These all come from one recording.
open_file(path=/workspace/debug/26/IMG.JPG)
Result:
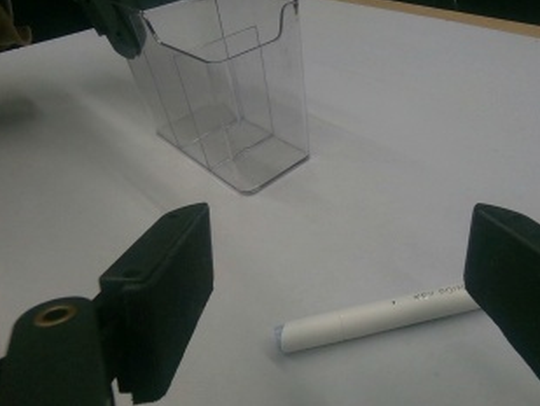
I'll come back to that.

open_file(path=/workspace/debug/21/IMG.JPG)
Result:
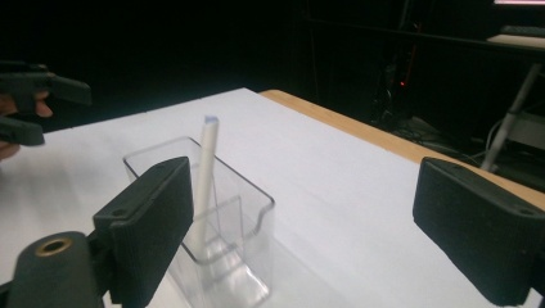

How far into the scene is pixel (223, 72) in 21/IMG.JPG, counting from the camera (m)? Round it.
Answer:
1.38 m.
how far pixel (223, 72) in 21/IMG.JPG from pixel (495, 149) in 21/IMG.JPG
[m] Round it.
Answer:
1.48 m.
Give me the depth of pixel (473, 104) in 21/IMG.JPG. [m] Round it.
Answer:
1.63 m.
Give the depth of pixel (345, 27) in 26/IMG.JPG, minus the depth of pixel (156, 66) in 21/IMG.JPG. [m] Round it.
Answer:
-0.69 m.
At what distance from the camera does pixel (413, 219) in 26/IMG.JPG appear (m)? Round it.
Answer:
0.21 m.
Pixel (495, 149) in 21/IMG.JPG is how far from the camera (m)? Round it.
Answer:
1.47 m.
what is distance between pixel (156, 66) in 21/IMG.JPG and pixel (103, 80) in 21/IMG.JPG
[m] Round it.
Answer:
0.21 m.
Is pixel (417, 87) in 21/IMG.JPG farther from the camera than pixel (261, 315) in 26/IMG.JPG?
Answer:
Yes.
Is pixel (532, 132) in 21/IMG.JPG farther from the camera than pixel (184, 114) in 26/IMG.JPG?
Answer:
Yes.
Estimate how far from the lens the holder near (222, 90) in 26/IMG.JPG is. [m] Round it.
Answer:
0.20 m.
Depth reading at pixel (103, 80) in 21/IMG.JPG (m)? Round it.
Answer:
1.04 m.
